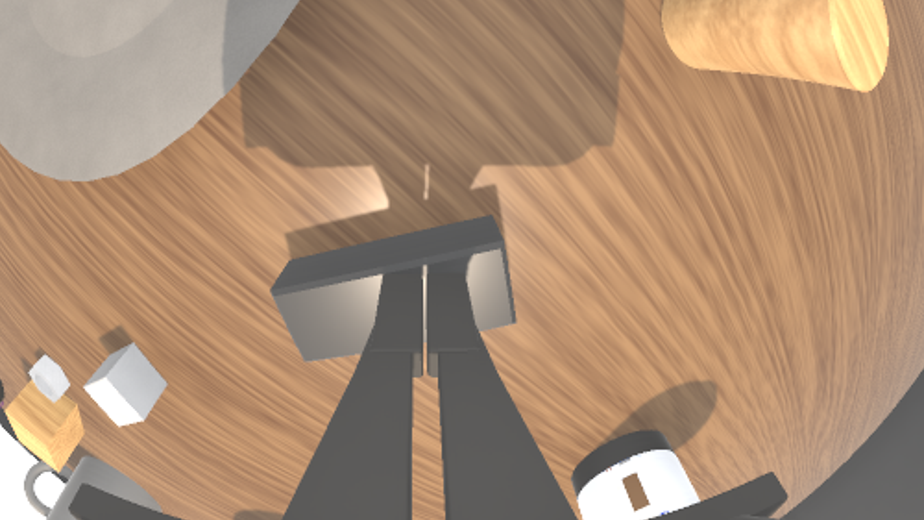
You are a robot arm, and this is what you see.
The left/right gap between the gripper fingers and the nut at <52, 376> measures 22.5 cm to the left.
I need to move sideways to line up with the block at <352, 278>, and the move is 2.0 cm to the left.
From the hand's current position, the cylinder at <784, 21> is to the right.
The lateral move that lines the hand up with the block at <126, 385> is 13.4 cm to the left.
